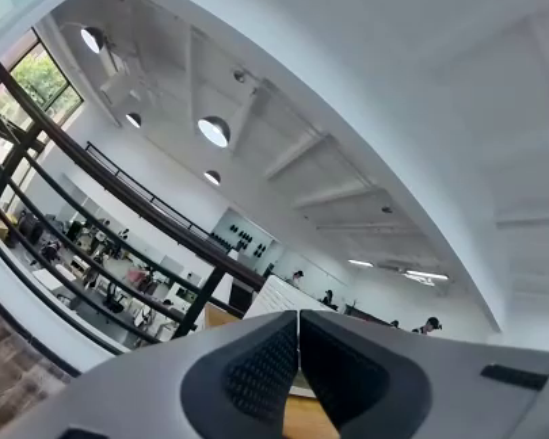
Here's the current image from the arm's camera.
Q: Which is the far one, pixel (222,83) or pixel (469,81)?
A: pixel (222,83)
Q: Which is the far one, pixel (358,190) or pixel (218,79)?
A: pixel (358,190)
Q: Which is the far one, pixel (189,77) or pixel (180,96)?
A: pixel (180,96)
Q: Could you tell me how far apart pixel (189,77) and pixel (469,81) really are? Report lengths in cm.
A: 481
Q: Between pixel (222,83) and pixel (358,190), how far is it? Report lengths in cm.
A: 371
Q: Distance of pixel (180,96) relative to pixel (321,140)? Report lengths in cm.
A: 386
